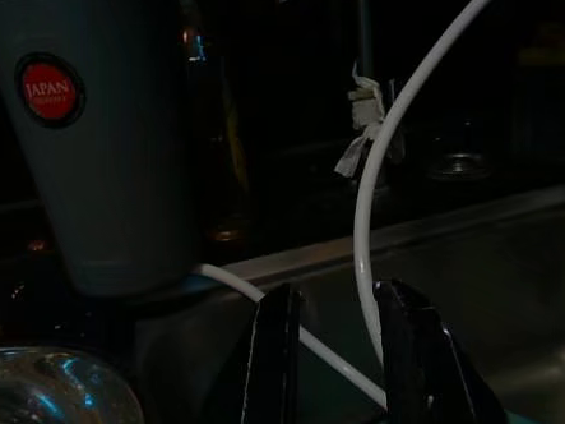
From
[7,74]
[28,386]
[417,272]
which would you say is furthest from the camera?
[417,272]

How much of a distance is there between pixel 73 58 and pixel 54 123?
0.144 ft

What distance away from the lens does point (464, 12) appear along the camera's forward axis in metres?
0.384

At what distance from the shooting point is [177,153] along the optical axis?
0.402 meters

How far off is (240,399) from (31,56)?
0.322m

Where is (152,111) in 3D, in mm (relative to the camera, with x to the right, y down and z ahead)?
(-91, -70, 369)

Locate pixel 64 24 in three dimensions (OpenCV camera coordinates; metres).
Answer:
(-0.133, -0.114, 0.325)

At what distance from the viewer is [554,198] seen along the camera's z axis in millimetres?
509

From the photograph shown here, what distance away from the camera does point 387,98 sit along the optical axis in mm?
482

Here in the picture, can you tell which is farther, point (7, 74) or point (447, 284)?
point (447, 284)

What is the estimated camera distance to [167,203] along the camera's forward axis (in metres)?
0.397

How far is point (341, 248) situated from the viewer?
0.464 m

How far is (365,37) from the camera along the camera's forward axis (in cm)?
46.9

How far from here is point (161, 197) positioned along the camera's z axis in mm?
391

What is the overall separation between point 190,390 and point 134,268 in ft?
0.338

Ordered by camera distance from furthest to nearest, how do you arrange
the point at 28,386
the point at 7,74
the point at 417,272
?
the point at 417,272 > the point at 7,74 > the point at 28,386

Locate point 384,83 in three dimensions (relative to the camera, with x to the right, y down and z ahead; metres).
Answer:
(0.106, -0.134, 0.542)

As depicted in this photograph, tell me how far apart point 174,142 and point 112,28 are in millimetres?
90

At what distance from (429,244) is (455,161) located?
0.135m

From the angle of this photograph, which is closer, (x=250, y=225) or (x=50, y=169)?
(x=50, y=169)

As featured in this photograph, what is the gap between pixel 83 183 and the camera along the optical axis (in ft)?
1.186

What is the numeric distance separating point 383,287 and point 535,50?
0.529 metres

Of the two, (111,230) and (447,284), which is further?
(447,284)
